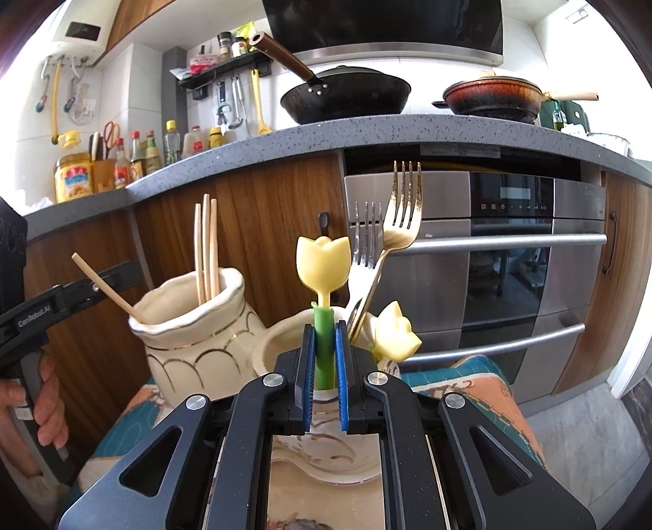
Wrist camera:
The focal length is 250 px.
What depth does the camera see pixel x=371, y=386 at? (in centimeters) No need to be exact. 8 centimeters.
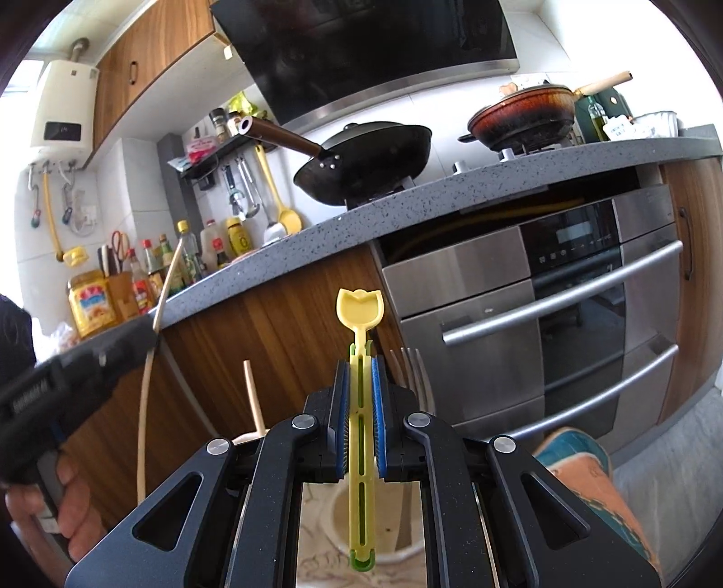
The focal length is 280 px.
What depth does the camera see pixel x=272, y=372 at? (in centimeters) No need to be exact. 44 centimeters.
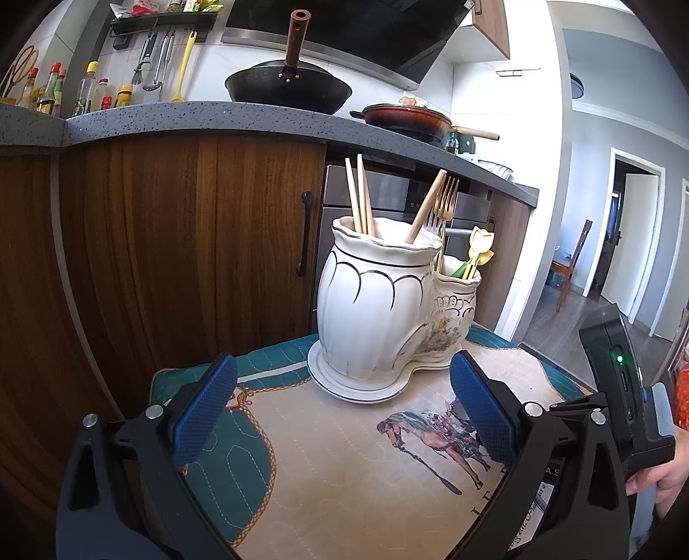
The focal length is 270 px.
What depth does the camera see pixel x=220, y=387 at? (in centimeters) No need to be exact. 9 centimeters.
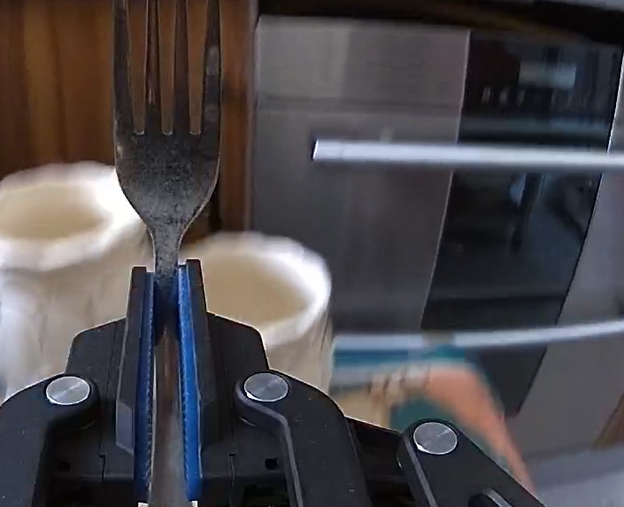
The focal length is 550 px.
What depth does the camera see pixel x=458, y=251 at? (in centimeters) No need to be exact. 59 centimeters.
